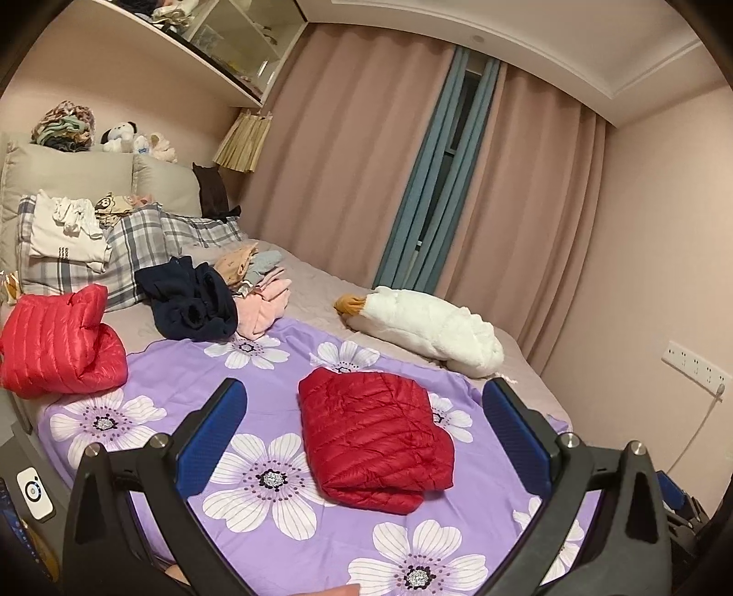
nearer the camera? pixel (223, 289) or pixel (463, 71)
pixel (223, 289)
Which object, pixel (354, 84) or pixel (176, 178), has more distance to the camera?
pixel (354, 84)
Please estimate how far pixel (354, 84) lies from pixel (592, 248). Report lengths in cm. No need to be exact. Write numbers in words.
one hundred ninety-one centimetres
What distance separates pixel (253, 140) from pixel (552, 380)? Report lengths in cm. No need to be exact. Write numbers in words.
two hundred forty-four centimetres
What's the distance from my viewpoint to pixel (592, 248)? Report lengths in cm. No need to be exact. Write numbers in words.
one hundred thirty-three centimetres
